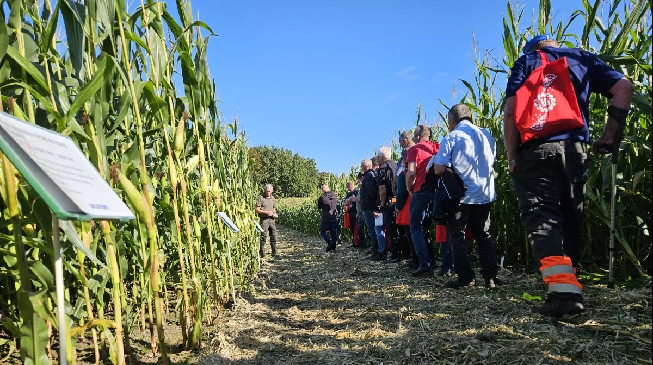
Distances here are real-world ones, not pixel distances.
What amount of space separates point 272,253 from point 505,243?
5798 millimetres

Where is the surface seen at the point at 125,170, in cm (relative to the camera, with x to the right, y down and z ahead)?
(-104, -6, 191)

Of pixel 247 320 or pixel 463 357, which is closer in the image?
pixel 463 357

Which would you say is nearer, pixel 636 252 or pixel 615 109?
pixel 615 109

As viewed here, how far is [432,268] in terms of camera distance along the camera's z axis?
184 inches

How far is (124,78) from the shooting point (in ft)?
5.74

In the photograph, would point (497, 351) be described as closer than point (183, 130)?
Yes

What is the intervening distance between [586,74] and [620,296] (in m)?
1.52

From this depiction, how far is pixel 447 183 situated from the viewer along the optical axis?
3561 mm

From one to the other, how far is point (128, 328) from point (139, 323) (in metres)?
0.88

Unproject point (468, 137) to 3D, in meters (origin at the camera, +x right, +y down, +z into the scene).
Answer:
(1.40, -0.44, 3.61)

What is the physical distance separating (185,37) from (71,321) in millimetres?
1914

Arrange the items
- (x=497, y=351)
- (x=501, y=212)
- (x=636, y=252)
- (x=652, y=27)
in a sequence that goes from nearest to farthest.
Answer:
(x=652, y=27) < (x=497, y=351) < (x=636, y=252) < (x=501, y=212)

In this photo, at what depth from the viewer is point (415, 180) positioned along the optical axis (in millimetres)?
4578

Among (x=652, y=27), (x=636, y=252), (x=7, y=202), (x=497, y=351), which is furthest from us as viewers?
(x=636, y=252)

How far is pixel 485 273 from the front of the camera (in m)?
3.47

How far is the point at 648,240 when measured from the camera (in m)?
3.12

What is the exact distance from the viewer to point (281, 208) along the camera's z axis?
77.7 ft

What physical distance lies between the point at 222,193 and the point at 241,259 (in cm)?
101

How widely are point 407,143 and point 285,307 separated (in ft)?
9.56

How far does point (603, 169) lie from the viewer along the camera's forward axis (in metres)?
2.67

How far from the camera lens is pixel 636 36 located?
9.77ft

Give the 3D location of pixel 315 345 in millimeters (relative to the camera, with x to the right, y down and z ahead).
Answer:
(-74, 1132, 2547)
